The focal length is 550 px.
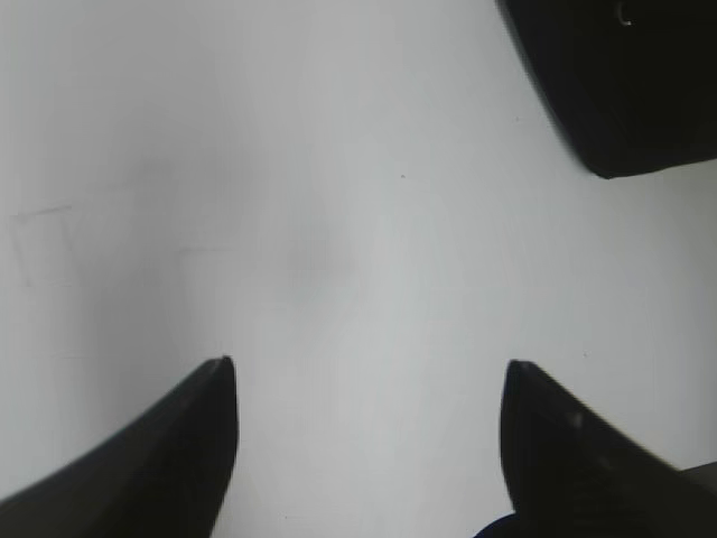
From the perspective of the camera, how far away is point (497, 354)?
33.2 centimetres

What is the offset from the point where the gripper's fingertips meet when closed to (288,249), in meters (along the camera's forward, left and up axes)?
(0.194, 0.043, 0.036)

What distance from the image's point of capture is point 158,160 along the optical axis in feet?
0.991

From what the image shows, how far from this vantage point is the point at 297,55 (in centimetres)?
30.4

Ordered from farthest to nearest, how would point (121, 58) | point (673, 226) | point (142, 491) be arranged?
point (673, 226)
point (121, 58)
point (142, 491)

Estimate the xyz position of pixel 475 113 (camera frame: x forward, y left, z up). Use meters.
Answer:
(0.318, -0.067, 0.079)

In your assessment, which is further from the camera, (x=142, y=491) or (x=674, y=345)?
(x=674, y=345)

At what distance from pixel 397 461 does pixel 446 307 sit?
9.6cm

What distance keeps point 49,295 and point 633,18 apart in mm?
322

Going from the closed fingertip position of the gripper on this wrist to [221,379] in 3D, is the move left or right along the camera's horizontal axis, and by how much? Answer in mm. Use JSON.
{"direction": "left", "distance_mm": 29}

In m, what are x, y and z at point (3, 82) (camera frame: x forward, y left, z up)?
(0.290, 0.185, 0.088)

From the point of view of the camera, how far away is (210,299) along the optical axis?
312mm

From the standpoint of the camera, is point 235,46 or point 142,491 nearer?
point 142,491

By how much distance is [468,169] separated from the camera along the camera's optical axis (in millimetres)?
321

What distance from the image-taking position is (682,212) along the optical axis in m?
0.337

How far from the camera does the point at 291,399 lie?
0.321 meters

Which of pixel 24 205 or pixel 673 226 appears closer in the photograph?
pixel 24 205

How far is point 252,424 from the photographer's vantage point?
1.050ft

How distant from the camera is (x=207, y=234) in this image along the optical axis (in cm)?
30.8

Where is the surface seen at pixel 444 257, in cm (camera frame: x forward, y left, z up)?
(32.4, -5.0, -0.4)

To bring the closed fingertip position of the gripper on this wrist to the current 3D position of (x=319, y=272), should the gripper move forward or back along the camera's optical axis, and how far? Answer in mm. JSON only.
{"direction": "forward", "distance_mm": 197}

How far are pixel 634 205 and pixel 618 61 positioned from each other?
10.5 cm

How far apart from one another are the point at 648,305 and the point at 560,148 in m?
0.111

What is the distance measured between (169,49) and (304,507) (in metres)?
0.269

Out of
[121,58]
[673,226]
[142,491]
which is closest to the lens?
[142,491]

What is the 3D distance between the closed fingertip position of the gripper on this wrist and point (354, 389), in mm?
210

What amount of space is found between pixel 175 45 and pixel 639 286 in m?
0.302
